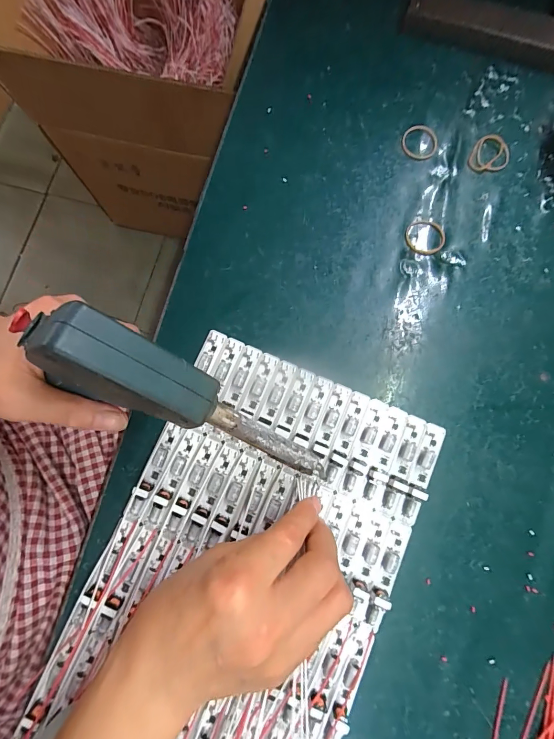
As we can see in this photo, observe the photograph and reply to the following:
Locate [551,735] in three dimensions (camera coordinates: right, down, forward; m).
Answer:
(0.175, 0.233, 0.227)

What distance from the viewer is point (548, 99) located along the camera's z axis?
0.31m

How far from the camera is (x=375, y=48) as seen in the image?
1.131ft

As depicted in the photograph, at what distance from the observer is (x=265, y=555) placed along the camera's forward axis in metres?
0.19

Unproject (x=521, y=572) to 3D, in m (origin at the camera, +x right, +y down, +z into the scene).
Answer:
(0.170, 0.141, 0.248)

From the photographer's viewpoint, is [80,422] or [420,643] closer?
[80,422]

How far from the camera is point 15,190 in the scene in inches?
45.49

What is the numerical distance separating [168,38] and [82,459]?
894mm

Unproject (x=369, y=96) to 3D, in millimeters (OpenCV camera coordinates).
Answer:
(84, -249, 325)

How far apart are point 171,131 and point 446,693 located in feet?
2.78

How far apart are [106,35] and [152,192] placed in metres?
0.31

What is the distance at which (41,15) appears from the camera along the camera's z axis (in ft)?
2.34

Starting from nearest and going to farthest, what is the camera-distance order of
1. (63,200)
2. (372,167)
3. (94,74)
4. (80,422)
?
(80,422) < (372,167) < (94,74) < (63,200)

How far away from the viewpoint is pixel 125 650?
7.42 inches

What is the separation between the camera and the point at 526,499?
256 mm

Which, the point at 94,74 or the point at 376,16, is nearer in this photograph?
the point at 376,16

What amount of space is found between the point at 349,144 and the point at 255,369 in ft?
0.70

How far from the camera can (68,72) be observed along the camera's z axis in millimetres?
603

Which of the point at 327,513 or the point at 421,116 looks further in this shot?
the point at 421,116

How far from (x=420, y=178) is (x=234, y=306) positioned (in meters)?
0.19

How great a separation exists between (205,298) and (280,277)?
6.3 cm

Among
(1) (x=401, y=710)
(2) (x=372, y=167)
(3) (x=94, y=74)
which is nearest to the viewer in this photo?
(1) (x=401, y=710)

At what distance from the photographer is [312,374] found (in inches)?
10.75
